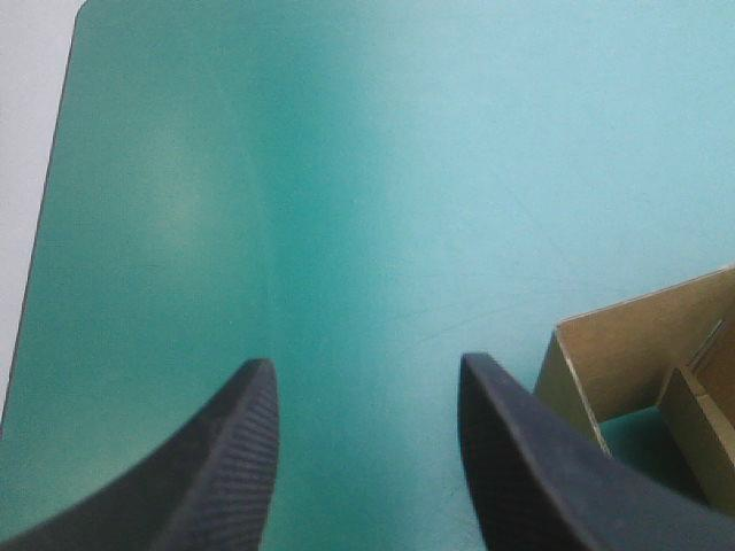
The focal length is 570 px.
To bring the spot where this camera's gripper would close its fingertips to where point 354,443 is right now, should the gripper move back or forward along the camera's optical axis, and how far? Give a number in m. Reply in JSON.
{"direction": "forward", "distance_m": 0.289}

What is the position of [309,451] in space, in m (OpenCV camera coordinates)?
(-0.038, 0.147, 0.409)

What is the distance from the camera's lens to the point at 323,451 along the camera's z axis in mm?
408

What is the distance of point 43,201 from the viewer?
50.1cm

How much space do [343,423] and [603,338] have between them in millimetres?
200

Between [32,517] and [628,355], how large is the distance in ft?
1.352

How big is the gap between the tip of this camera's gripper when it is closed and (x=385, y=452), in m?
0.308

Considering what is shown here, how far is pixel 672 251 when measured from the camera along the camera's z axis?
17.60 inches

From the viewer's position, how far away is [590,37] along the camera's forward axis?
53.0cm

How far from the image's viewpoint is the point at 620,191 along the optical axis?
0.470 metres

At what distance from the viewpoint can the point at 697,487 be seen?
37.4cm

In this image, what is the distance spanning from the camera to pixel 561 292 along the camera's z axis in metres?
0.441

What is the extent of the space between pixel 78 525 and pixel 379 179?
43.6 centimetres

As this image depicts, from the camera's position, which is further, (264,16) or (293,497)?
(264,16)

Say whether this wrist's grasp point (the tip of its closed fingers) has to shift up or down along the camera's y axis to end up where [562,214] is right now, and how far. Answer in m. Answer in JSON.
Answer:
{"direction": "up", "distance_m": 0.059}

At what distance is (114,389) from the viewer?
1.425 feet

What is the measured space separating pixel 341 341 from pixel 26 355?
0.246m

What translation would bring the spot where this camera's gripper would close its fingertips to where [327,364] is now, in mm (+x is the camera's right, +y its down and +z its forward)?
(-28, 58, 311)

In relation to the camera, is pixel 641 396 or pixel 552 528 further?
pixel 641 396

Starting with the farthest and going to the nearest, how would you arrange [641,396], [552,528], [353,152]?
[353,152]
[641,396]
[552,528]

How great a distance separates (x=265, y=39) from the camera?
55.5cm

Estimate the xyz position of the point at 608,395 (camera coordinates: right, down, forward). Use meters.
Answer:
(0.153, 0.093, 0.358)

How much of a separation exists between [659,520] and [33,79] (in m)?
0.606

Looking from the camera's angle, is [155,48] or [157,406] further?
[155,48]

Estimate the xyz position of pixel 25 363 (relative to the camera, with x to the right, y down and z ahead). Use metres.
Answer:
(-0.262, 0.090, 0.446)

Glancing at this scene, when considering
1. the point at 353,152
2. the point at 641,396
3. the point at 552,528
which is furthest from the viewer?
the point at 353,152

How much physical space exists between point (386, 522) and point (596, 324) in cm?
20.9
